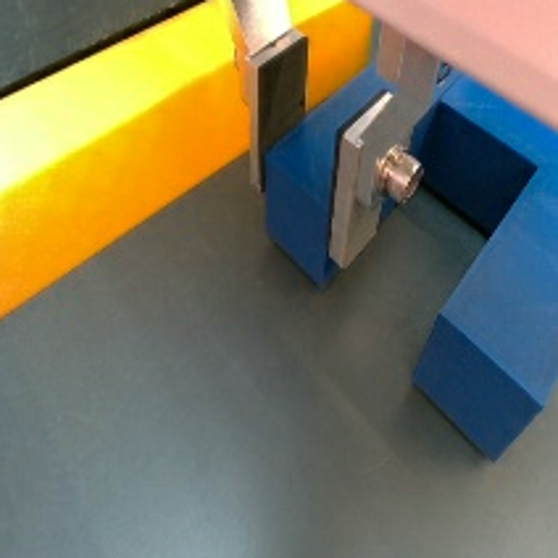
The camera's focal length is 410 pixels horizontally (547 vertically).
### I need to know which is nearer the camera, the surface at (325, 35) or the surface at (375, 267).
The surface at (375, 267)

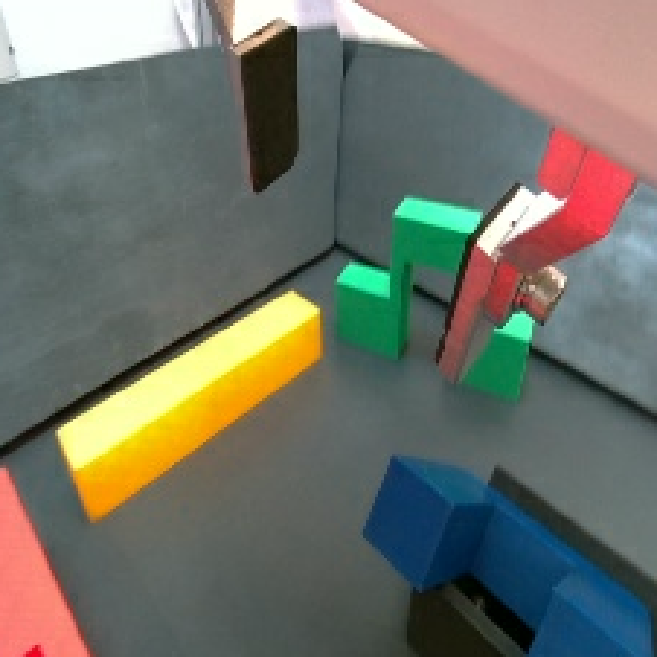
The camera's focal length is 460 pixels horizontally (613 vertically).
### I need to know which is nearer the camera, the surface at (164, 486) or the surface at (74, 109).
The surface at (164, 486)

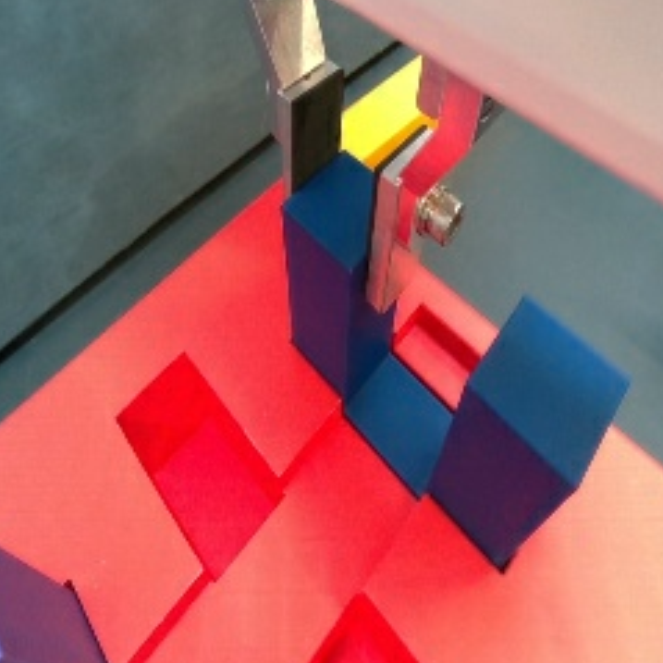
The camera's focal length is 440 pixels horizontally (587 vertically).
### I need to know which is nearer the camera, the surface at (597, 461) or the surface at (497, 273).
The surface at (597, 461)

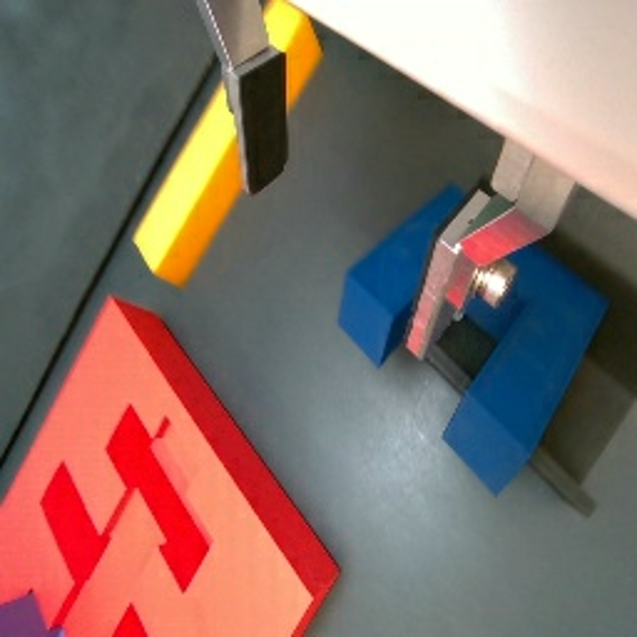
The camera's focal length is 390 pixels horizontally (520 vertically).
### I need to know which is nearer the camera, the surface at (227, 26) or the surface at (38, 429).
The surface at (227, 26)

